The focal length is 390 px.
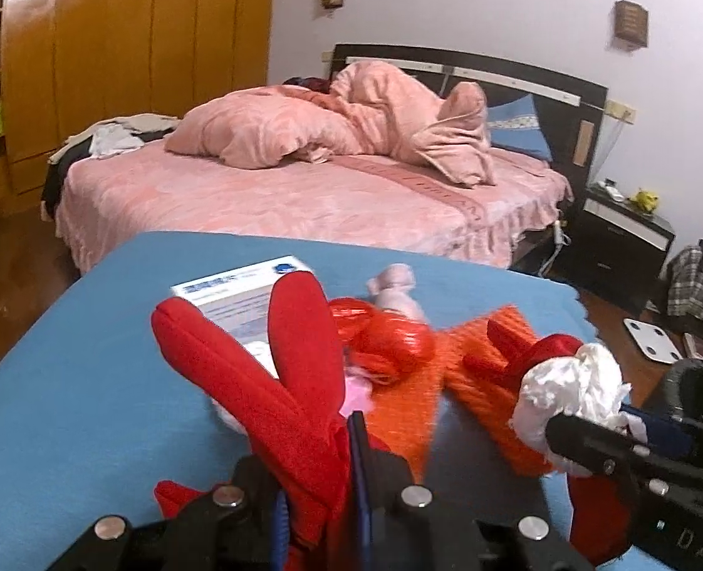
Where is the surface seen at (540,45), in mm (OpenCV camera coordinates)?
(1101, -1414, 1710)

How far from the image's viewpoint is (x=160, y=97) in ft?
8.37

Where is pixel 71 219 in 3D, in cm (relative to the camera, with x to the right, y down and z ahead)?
(-97.7, -26.8, 109.0)

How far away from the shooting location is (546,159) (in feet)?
5.60

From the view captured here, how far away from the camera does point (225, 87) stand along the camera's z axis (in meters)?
2.98

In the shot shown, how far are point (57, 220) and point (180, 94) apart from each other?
1882 mm

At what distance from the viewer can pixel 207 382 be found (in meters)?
0.08

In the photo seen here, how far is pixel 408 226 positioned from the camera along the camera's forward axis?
748 mm

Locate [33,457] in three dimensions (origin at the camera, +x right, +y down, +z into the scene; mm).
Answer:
(-206, 106, 168)

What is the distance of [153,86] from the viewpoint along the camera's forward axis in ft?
8.02

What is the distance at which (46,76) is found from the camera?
1.72 meters

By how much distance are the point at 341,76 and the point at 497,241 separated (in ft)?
2.90

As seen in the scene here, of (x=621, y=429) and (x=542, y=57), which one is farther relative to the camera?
(x=542, y=57)

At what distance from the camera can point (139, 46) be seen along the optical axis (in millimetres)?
2181

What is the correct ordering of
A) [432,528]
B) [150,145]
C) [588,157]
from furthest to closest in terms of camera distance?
[588,157]
[150,145]
[432,528]

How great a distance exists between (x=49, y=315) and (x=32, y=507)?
217 mm

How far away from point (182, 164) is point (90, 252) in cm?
37.0

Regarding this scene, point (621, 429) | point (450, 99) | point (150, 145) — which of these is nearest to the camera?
point (621, 429)

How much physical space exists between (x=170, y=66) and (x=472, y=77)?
7.344 feet

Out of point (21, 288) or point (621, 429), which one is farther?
point (21, 288)

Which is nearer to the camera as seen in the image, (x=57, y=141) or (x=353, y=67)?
(x=353, y=67)

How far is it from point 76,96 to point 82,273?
1.94m

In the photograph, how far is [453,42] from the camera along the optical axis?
2.06 meters
